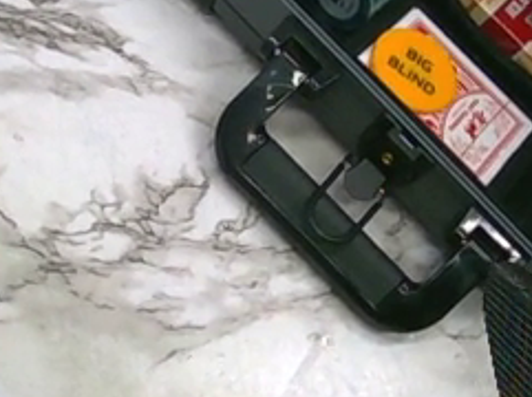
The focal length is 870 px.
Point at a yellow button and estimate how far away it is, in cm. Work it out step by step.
Pixel: (411, 62)
Edge pixels: (384, 35), (451, 102)
Apparent span = sqrt((451 - 384)^2 + (102 - 35)^2) = 95 px
Real span: about 4.8 cm
Distance = focal length * real span / apparent span = 870 * 4.8 / 95 = 44.0 cm
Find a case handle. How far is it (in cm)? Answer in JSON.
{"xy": [363, 272], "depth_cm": 38.9}
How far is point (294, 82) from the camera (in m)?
0.40
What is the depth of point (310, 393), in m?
0.37
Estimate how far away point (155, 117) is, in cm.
40.3
